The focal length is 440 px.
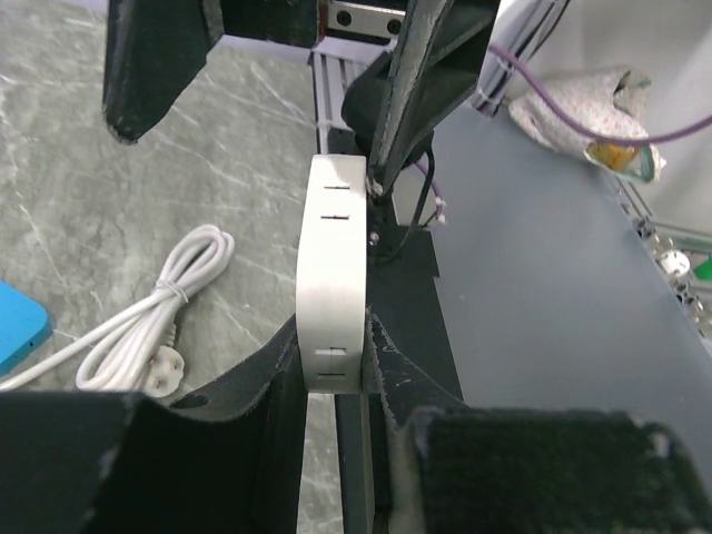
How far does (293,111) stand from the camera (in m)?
0.562

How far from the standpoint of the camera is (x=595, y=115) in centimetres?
63.9

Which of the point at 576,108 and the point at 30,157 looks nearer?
the point at 30,157

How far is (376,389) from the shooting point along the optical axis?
0.275ft

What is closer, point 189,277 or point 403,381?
point 403,381

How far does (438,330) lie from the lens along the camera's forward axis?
1.387ft

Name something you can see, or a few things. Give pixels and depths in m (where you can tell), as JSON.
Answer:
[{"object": "white rounded socket block", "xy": [332, 267], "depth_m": 0.103}, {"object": "coiled white cable", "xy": [156, 306]}]

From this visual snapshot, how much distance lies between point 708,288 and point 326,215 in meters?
0.743

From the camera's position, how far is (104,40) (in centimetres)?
52.3

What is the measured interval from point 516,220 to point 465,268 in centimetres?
14.5

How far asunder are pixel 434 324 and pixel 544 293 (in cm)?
17.1

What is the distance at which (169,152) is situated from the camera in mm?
451

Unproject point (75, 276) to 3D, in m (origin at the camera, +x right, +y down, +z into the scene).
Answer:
(-0.221, 0.005, 0.341)

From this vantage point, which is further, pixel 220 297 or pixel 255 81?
pixel 255 81

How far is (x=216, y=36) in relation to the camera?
164 millimetres

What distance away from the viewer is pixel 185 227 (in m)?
0.403

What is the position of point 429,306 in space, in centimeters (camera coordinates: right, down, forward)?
(7.6, 3.7, 43.7)

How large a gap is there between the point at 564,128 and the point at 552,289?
0.300 m
